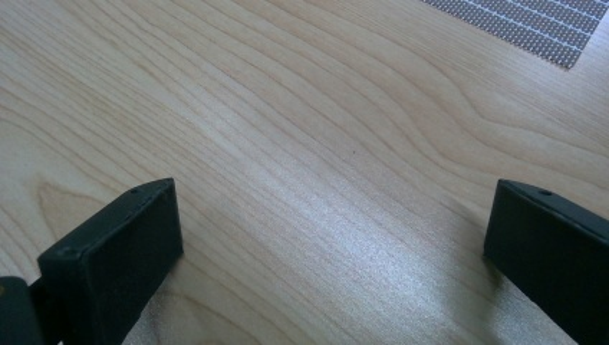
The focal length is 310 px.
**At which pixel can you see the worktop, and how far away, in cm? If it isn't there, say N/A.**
<287, 108>, 11.9cm

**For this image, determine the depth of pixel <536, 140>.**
Approx. 11.3cm

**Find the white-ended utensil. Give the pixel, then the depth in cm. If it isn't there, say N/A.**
N/A

